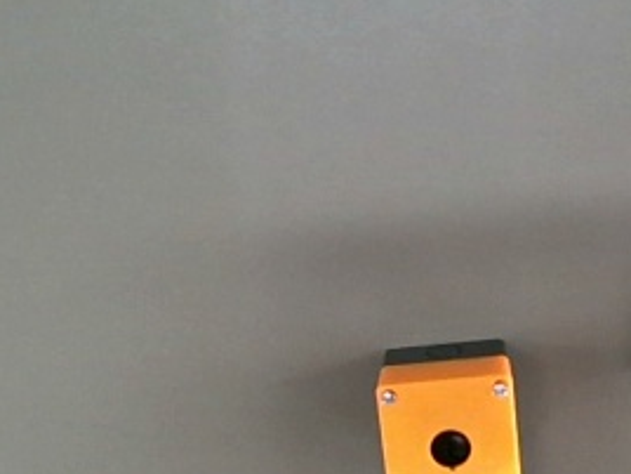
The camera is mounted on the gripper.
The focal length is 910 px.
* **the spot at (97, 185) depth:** 54.0 cm
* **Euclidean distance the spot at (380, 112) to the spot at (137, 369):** 21.0 cm
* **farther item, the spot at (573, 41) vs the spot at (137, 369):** the spot at (137, 369)
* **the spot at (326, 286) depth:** 53.3 cm
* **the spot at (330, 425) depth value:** 55.0 cm
